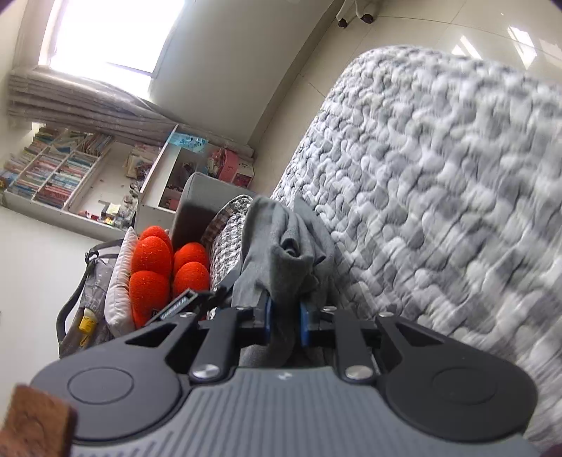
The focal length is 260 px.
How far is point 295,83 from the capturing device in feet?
5.884

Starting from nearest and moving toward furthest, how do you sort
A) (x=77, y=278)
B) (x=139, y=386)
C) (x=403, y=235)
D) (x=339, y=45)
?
1. (x=139, y=386)
2. (x=403, y=235)
3. (x=77, y=278)
4. (x=339, y=45)

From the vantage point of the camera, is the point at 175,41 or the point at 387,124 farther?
the point at 175,41

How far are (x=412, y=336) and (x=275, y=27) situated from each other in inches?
85.56

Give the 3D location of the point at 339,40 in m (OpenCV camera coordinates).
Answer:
(0.366, -1.236, 1.310)

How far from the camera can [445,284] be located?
0.135 m

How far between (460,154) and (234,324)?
170mm

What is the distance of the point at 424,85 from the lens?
0.594ft

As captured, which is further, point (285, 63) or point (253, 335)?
point (285, 63)

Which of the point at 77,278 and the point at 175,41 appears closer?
the point at 77,278

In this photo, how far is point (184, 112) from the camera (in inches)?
75.51

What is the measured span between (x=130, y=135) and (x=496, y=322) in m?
2.385

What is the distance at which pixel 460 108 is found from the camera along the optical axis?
14.3cm

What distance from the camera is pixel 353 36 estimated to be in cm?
116.3

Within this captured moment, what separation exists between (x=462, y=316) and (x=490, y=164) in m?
0.093

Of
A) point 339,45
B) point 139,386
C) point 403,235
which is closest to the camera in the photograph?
point 139,386

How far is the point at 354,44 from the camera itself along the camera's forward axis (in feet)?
3.719

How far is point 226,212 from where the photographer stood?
786 mm

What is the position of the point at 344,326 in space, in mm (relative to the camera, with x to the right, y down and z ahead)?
(20, 31, 80)

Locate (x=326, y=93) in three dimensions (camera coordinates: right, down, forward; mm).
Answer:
(245, -783, 1301)

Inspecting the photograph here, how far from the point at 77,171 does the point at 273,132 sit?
1.541 metres

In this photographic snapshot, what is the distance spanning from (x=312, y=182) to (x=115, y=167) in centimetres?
216.7

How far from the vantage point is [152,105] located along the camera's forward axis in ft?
5.837
